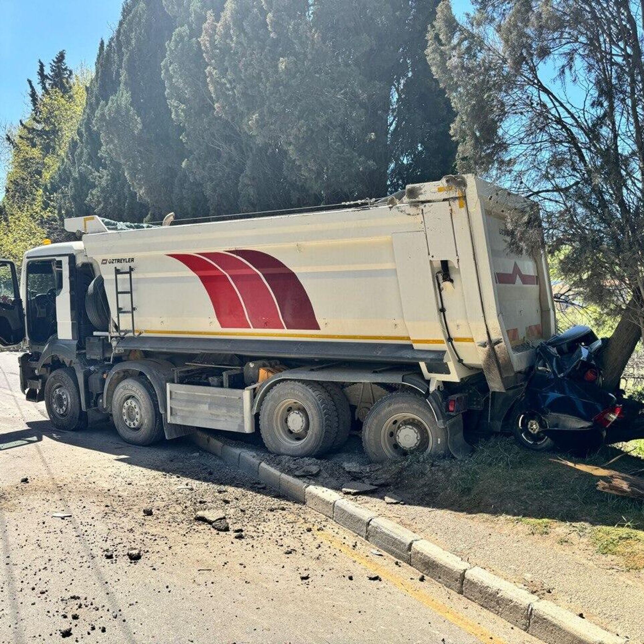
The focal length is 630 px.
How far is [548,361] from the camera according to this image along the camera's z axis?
646 cm

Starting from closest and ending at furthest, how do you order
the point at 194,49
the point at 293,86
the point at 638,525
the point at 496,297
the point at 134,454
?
the point at 638,525
the point at 496,297
the point at 134,454
the point at 293,86
the point at 194,49

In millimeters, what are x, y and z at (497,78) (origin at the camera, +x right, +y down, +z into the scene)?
(1738, -2417, 6211)

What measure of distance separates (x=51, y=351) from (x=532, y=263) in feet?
22.7

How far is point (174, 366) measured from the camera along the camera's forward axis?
848 centimetres

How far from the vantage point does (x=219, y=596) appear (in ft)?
13.0

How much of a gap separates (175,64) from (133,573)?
521 inches

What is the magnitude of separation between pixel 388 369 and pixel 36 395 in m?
6.29

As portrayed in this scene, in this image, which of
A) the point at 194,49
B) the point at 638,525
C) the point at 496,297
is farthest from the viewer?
the point at 194,49

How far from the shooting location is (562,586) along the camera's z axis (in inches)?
151

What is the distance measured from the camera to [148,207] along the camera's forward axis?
19391mm

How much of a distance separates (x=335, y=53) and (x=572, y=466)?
8.91 meters

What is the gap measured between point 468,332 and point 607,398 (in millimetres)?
1629

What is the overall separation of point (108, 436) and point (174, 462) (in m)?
2.01

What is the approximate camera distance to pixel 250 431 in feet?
24.3

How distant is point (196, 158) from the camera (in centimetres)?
1496

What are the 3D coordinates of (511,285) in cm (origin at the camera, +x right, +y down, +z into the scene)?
(199, -38, 659)

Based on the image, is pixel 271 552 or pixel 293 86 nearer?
pixel 271 552

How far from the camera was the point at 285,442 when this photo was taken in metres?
7.11

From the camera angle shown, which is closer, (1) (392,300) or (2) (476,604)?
(2) (476,604)

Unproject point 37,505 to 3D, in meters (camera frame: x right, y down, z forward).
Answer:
(-2.62, 1.68, 5.75)

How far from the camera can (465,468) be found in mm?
5848

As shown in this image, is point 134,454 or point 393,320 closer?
point 393,320
